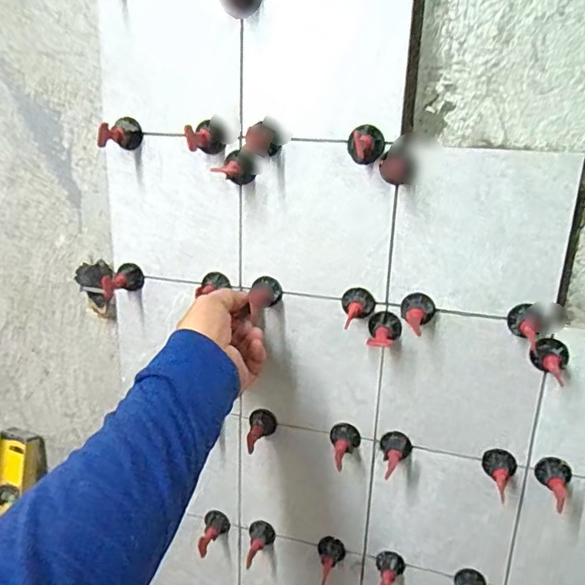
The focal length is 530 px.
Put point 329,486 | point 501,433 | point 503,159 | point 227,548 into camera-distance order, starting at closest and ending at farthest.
point 503,159 → point 501,433 → point 329,486 → point 227,548

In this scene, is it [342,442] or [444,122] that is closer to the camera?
[444,122]

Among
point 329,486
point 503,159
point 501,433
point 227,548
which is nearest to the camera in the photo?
point 503,159

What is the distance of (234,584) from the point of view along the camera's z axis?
0.68m

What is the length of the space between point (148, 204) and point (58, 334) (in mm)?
232

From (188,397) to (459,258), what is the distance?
27.1cm

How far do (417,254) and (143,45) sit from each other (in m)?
0.33

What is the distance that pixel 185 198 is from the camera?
547 millimetres

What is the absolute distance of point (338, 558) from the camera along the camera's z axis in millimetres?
614

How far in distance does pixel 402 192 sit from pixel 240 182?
157 millimetres

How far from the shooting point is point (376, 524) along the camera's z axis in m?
0.60

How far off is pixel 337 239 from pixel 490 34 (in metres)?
0.22

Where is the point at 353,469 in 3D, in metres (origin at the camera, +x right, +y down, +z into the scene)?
(0.067, 0.193, 0.582)

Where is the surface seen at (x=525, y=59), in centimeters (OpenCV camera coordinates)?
(19.6, -19.6, 44.9)

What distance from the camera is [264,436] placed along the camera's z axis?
59.9 centimetres

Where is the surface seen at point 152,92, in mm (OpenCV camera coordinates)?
(-137, -195, 522)

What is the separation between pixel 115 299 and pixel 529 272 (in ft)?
1.41

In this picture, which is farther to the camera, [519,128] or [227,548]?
[227,548]

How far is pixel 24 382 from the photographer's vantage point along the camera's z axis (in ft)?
2.32

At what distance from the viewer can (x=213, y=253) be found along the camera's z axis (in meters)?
0.56

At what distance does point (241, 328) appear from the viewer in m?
0.53

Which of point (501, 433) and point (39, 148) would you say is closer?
point (501, 433)

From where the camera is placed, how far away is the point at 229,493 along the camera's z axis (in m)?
0.64
